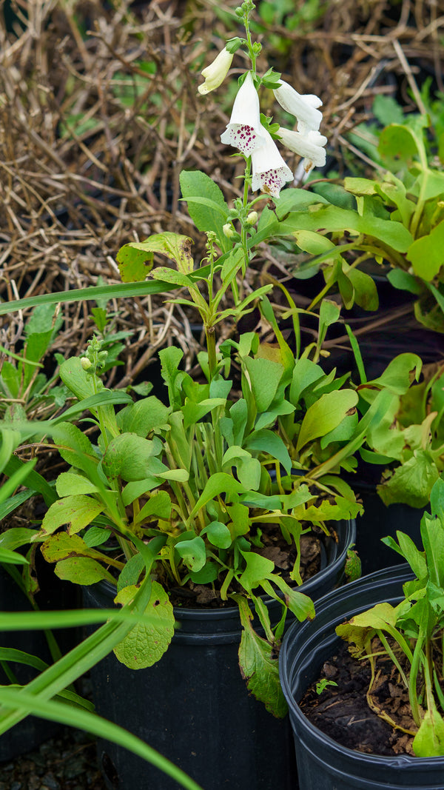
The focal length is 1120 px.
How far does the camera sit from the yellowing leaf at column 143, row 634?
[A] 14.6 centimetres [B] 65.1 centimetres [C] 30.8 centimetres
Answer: B
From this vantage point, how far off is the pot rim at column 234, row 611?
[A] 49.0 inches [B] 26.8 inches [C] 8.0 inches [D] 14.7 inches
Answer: B
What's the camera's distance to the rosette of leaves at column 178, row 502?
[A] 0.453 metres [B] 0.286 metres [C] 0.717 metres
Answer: C
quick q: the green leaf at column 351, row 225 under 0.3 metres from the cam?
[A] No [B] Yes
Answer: A
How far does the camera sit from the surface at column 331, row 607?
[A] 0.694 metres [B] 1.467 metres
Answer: A
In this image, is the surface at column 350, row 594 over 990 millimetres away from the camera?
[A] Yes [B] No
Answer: B
